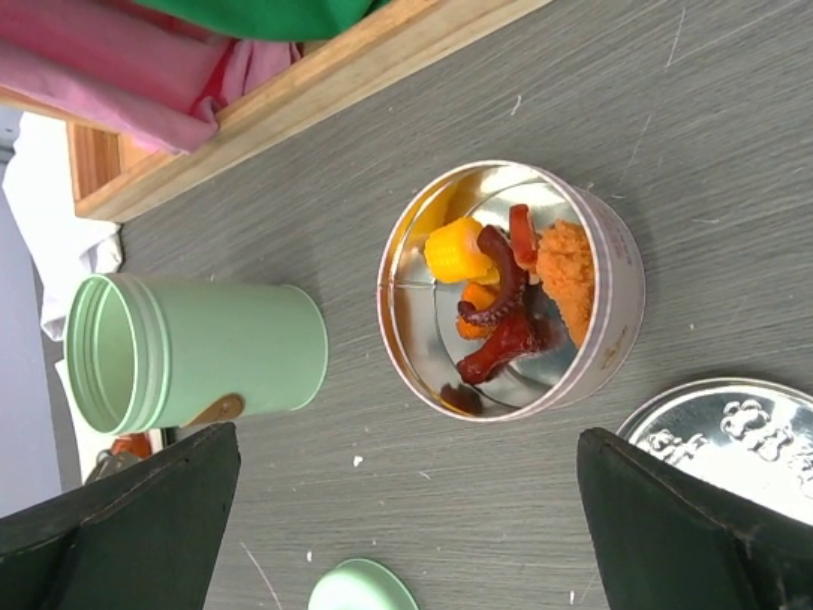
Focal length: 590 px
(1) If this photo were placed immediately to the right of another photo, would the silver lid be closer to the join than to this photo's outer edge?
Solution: no
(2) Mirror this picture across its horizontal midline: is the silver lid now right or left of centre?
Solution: right
